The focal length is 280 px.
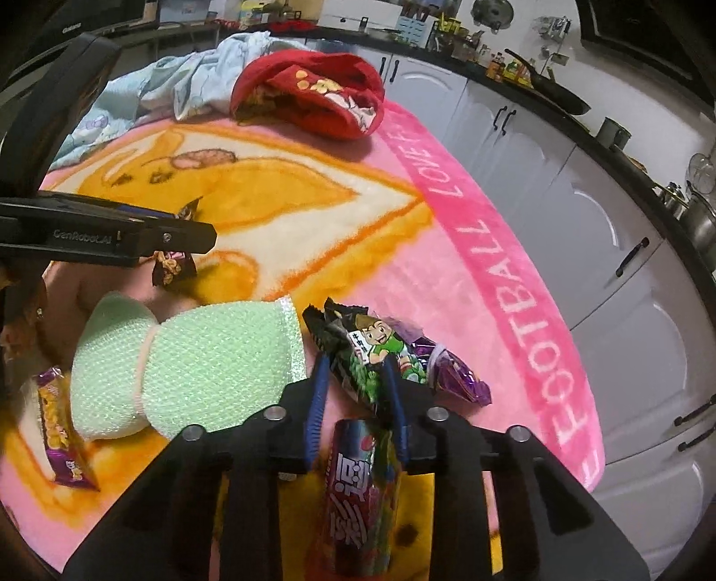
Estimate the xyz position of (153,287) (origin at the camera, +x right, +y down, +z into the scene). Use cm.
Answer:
(-13.4, -0.4, 14.6)

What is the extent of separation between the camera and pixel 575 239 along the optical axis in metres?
0.567

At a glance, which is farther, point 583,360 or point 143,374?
point 583,360

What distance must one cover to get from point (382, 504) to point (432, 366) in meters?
0.076

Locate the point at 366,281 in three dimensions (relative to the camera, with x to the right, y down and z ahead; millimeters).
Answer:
(7, -8, 189)

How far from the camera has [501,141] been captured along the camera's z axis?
0.858 m

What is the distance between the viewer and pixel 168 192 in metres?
0.201

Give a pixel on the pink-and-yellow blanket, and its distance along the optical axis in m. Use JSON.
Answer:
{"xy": [470, 250], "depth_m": 0.239}

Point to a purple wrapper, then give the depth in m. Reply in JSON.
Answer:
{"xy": [456, 375], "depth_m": 0.133}

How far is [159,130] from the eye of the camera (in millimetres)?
277

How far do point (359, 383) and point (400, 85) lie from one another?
56.16 inches

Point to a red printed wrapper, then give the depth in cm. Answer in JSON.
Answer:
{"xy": [362, 482], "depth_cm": 9.1}

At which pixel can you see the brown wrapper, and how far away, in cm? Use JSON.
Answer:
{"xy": [172, 267], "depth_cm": 14.8}

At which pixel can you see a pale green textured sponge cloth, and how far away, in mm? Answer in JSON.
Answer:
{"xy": [178, 366], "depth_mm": 95}

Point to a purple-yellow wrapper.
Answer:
[58, 429]

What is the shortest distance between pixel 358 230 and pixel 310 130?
199 mm

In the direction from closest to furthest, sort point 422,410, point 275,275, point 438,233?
point 422,410 < point 275,275 < point 438,233

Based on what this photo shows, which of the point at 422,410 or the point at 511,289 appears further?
the point at 511,289

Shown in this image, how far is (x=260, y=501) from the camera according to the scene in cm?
4.6

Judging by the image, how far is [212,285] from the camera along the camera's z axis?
0.159 metres

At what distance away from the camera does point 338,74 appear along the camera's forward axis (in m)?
0.277

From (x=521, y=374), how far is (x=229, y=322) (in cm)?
19.3

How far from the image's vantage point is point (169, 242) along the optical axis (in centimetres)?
11.7
